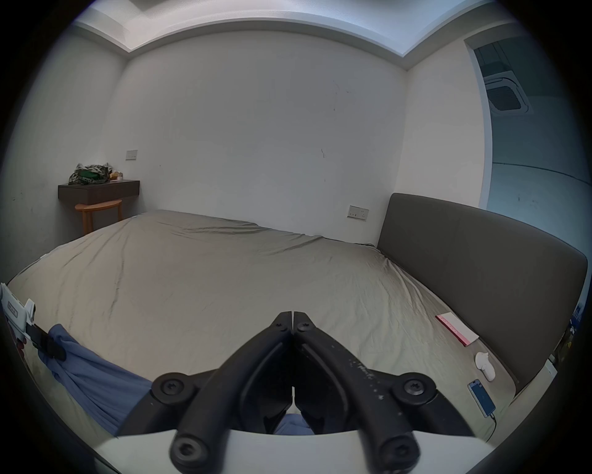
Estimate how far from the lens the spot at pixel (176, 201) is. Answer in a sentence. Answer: From the viewpoint of this photo, the spot at pixel (176, 201) is 1237 millimeters away.
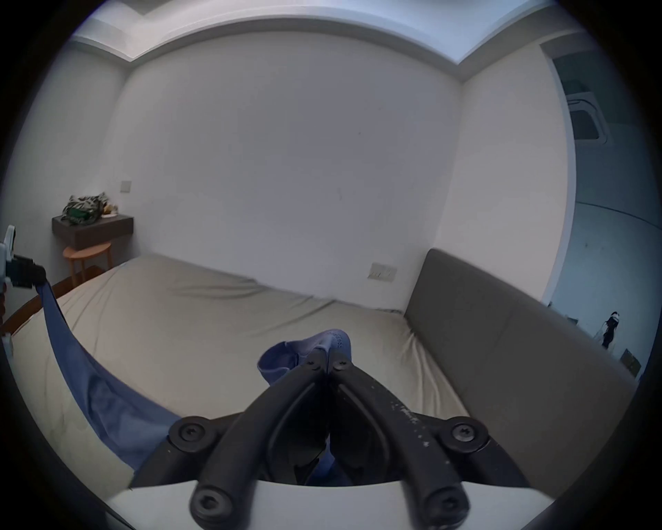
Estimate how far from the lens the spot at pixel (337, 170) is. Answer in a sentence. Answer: From the viewpoint of this photo, the spot at pixel (337, 170) is 1046 millimeters away.
